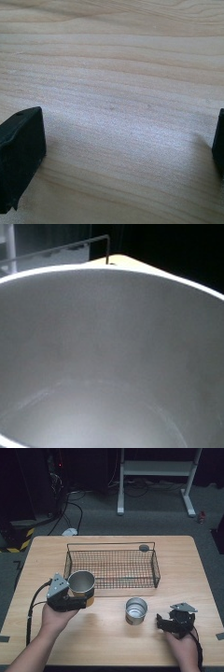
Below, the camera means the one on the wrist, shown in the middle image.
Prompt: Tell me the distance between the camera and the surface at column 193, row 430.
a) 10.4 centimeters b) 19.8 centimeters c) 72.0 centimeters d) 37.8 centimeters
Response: a

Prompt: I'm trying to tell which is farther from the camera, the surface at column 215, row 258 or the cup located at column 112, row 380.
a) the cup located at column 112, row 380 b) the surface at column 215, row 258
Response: b

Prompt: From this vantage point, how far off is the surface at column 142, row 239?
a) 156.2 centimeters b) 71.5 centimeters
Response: a

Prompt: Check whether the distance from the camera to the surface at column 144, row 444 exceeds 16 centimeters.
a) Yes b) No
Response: b

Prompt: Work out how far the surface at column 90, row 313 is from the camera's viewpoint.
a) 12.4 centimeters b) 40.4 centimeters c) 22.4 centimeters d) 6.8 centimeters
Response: a

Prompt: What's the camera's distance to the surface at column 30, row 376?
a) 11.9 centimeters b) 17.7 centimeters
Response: a

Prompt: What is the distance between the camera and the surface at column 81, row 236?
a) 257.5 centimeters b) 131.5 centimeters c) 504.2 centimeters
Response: a

